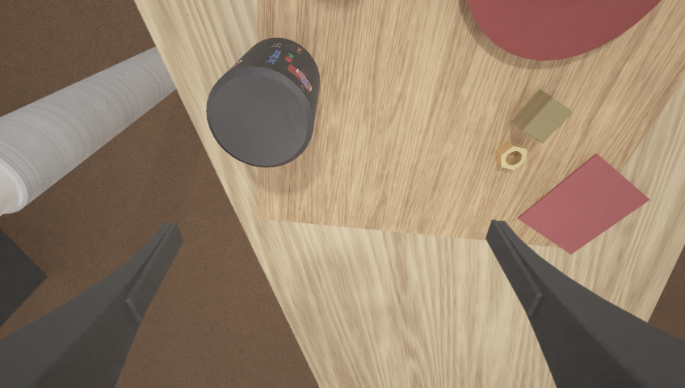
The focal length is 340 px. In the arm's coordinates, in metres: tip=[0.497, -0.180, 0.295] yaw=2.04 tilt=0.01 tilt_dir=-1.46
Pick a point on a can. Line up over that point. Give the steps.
Can: pixel (266, 104)
Spot straight below the gripper: (337, 60)
Offset right in the picture ≈ -0.047 m
Offset up in the picture ≈ -0.003 m
Picture right, in the arm's axes = (cos(yaw), sin(yaw)) = (cos(2.04), sin(2.04)) = (-0.452, 0.892)
Picture up, in the arm's axes = (-sin(yaw), cos(yaw)) = (-0.892, -0.452)
Move = offset right × picture right + offset up × picture up = -0.047 × (-0.452, 0.892) + (-0.003) × (-0.892, -0.452) = (0.024, -0.041) m
New position = tip + move = (0.497, -0.180) + (0.024, -0.041) = (0.521, -0.221) m
Distance to move = √(0.024² + (-0.041)²) = 0.048 m
Lined up already (within 0.02 m)? 0.048 ≥ 0.02, so no
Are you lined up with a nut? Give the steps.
Nut: pixel (514, 160)
Spot straight below the gripper: (337, 60)
Offset right in the picture ≈ 0.192 m
Offset up in the picture ≈ -0.101 m
Picture right, in the arm's axes = (cos(yaw), sin(yaw)) = (cos(2.04), sin(2.04)) = (-0.452, 0.892)
Picture up, in the arm's axes = (-sin(yaw), cos(yaw)) = (-0.892, -0.452)
Move = offset right × picture right + offset up × picture up = 0.192 × (-0.452, 0.892) + (-0.101) × (-0.892, -0.452) = (0.003, 0.217) m
New position = tip + move = (0.497, -0.180) + (0.003, 0.217) = (0.500, 0.037) m
Distance to move = √(0.003² + 0.217²) = 0.217 m
Lined up (within 0.02 m)? 0.217 ≥ 0.02, so no
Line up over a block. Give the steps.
Block: pixel (541, 116)
Spot straight below the gripper: (337, 60)
Offset right in the picture ≈ 0.193 m
Offset up in the picture ≈ -0.043 m
Picture right, in the arm's axes = (cos(yaw), sin(yaw)) = (cos(2.04), sin(2.04)) = (-0.452, 0.892)
Picture up, in the arm's axes = (-sin(yaw), cos(yaw)) = (-0.892, -0.452)
Move = offset right × picture right + offset up × picture up = 0.193 × (-0.452, 0.892) + (-0.043) × (-0.892, -0.452) = (-0.049, 0.192) m
New position = tip + move = (0.497, -0.180) + (-0.049, 0.192) = (0.448, 0.012) m
Distance to move = √((-0.049)² + 0.192²) = 0.198 m
Lined up already (within 0.02 m)? 0.198 ≥ 0.02, so no
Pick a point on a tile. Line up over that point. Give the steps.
Tile: pixel (583, 205)
Spot straight below the gripper: (337, 60)
Offset right in the picture ≈ 0.297 m
Offset up in the picture ≈ -0.164 m
Picture right, in the arm's axes = (cos(yaw), sin(yaw)) = (cos(2.04), sin(2.04)) = (-0.452, 0.892)
Picture up, in the arm's axes = (-sin(yaw), cos(yaw)) = (-0.892, -0.452)
Move = offset right × picture right + offset up × picture up = 0.297 × (-0.452, 0.892) + (-0.164) × (-0.892, -0.452) = (0.012, 0.339) m
New position = tip + move = (0.497, -0.180) + (0.012, 0.339) = (0.509, 0.159) m
Distance to move = √(0.012² + 0.339²) = 0.339 m
Lined up already (within 0.02 m)? 0.339 ≥ 0.02, so no
